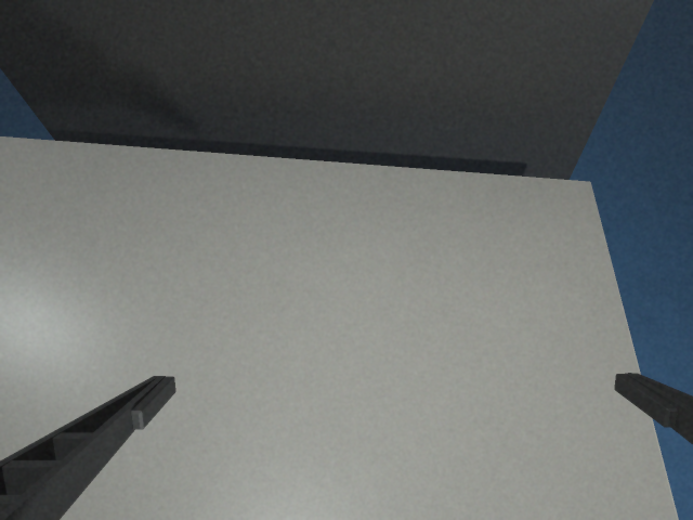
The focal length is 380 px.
the surface at (275, 100) observed depth = 44 centimeters.
estimated depth of the surface at (30, 82) = 50 centimeters.
direct distance the surface at (419, 317)–the surface at (573, 77) = 28 centimeters.
